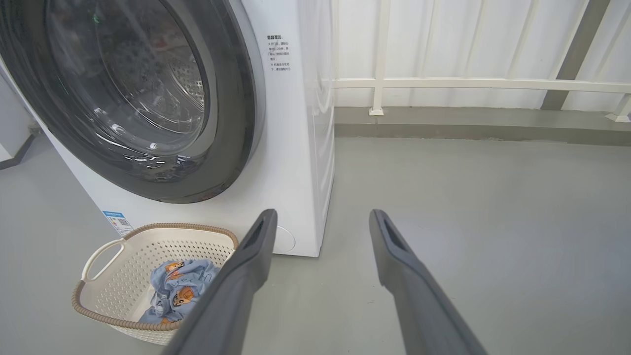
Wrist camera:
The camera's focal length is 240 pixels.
1. Is the separation between the spot at (544, 49) and the camera under 60 cm?
(A) Yes
(B) No
B
2. How far is the spot at (275, 76) from me, looking through this camera?
(A) 66 cm
(B) 35 cm
B
3. camera to the spot at (575, 321) distance pls
(A) 81 cm
(B) 150 cm
(C) 277 cm
(D) 44 cm
D
4. At what distance from the camera does the spot at (506, 119) appear?
(A) 104 cm
(B) 68 cm
A
5. The spot at (196, 207) closer than 42 cm to the lens?
(A) No
(B) Yes
A
